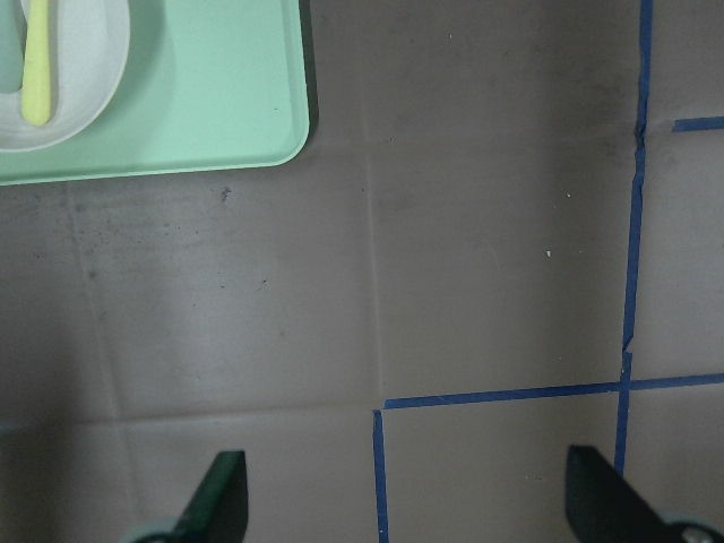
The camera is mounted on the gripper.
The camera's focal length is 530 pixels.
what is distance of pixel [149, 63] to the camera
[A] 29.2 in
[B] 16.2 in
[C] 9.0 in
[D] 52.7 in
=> [B] 16.2 in
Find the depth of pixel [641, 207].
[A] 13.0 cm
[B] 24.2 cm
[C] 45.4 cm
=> [C] 45.4 cm
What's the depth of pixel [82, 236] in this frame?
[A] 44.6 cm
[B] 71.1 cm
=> [A] 44.6 cm
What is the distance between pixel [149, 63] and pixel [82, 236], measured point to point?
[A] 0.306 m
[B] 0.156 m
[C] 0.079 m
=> [B] 0.156 m
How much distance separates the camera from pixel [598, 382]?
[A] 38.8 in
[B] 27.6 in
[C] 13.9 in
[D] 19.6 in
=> [D] 19.6 in
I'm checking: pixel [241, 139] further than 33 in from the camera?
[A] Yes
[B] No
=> [B] No
